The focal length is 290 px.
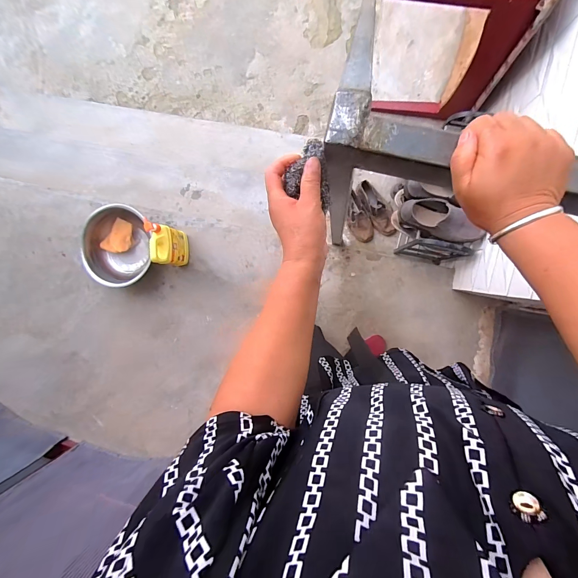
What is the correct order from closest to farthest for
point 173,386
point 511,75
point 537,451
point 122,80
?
point 537,451, point 511,75, point 173,386, point 122,80

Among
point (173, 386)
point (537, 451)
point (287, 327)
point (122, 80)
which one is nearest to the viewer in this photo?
point (537, 451)

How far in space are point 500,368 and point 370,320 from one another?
49.3 cm

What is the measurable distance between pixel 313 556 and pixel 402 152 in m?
0.327

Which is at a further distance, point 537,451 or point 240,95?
point 240,95

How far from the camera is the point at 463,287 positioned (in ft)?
3.586

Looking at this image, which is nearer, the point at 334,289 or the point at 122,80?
the point at 334,289

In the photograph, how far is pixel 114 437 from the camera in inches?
54.74

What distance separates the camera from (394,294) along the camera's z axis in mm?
1147

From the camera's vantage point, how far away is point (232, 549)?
0.136 metres

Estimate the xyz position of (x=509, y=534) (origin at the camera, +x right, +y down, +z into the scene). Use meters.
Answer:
(0.103, 0.114, 0.136)

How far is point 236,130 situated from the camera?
5.376 feet

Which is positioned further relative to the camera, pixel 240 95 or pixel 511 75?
pixel 240 95

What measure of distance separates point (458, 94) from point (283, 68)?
1136 mm

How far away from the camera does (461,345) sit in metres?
1.113

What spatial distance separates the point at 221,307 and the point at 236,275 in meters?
0.155

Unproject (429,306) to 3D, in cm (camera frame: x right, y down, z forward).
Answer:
(54.1, 6.6, 112.3)

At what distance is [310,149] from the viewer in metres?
0.332

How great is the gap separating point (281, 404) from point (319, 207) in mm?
210

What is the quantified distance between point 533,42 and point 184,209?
1.463 metres

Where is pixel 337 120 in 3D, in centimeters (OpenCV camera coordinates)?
(5.0, -17.4, 30.2)

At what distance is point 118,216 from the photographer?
125.5cm

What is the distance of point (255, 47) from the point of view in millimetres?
1828
